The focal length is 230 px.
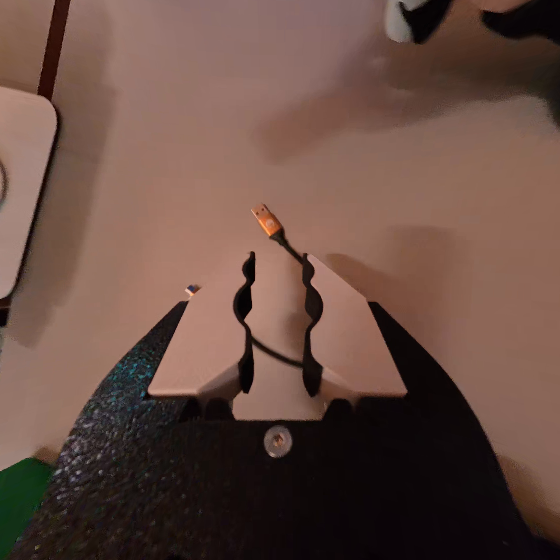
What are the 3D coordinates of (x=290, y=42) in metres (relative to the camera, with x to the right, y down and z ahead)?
(0.009, -0.210, 0.208)

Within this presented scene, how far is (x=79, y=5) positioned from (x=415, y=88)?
0.351m

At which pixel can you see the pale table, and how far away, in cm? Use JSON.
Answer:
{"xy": [181, 151], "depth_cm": 22.7}

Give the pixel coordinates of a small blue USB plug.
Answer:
[192, 289]

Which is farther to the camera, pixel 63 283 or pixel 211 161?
pixel 63 283

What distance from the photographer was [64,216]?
0.250 meters

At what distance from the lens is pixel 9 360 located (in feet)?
0.856

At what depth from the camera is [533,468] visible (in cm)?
17.6

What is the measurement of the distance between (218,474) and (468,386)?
0.216 metres

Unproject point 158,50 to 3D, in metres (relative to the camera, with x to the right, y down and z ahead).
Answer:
(-0.119, -0.225, 0.231)

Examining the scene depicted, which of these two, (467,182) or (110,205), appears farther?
(110,205)

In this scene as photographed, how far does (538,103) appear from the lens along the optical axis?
0.576 ft

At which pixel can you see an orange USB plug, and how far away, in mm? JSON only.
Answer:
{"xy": [266, 222], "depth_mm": 206}

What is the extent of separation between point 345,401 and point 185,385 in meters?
0.043

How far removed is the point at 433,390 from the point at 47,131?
38.9 centimetres

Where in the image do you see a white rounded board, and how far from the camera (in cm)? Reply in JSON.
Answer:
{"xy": [24, 181], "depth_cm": 25.3}

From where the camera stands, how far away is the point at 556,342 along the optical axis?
0.173 m

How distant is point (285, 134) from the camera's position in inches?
8.25

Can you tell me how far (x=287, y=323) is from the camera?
0.685 ft

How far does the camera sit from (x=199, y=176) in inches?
8.80

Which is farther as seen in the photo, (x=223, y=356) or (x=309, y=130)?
(x=309, y=130)
